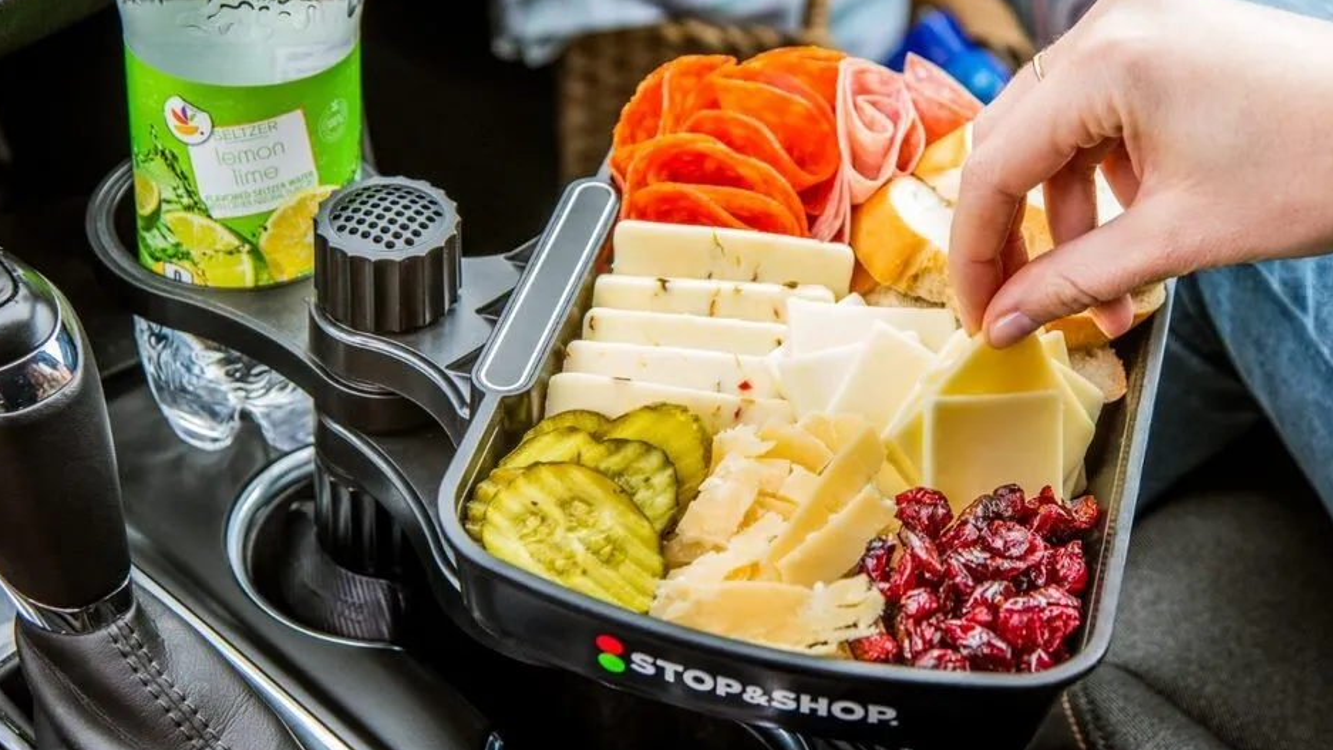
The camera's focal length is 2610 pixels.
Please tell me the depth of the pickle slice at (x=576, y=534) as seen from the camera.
663 mm.
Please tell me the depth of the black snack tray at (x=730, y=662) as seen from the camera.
629 mm.
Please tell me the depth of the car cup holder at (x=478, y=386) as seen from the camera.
691 mm.
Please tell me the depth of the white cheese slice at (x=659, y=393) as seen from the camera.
719 mm.
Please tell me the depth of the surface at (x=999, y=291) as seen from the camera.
715 mm.
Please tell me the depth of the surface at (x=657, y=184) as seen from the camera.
767 mm.
